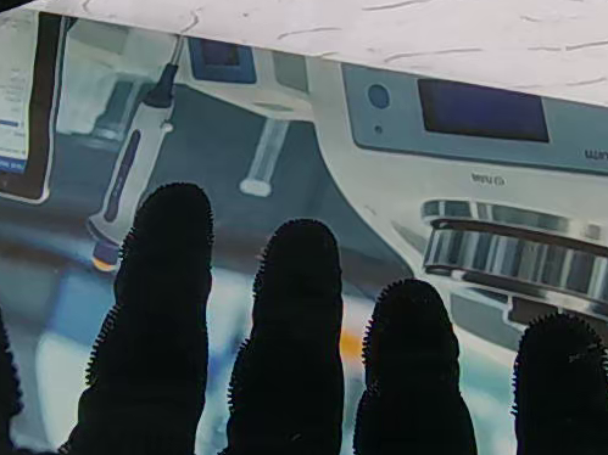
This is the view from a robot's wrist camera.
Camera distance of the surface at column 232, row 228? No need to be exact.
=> That's 77 cm.
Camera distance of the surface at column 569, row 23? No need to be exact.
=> That's 31 cm.
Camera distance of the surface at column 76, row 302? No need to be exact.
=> That's 83 cm.
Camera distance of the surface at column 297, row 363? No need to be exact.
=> That's 12 cm.
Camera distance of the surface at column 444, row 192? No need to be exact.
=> That's 70 cm.
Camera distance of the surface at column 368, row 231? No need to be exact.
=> That's 73 cm.
